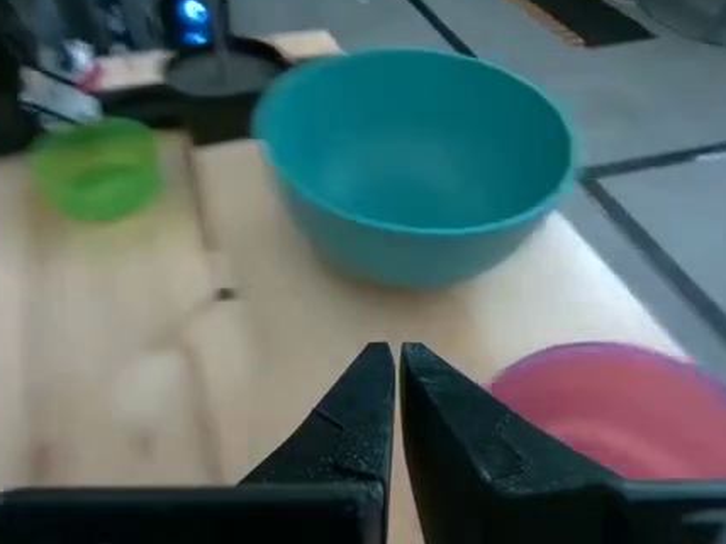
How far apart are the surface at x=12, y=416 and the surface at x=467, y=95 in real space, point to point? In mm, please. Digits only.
373
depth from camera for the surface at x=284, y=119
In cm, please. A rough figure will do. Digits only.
28
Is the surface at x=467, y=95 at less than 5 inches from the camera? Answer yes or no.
no
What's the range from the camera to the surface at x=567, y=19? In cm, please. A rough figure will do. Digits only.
296
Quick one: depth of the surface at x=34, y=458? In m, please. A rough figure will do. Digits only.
0.36
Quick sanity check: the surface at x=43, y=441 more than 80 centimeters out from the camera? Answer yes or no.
no
